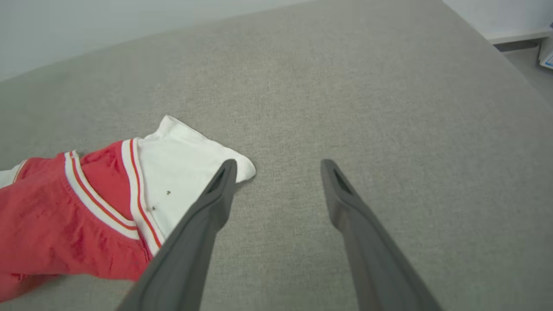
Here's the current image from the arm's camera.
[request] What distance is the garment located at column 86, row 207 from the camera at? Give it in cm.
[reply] 20.7 cm
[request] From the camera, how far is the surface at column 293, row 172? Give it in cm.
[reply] 21.3 cm
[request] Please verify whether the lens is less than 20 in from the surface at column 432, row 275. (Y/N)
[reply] Y
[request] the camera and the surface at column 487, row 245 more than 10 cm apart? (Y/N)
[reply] Y
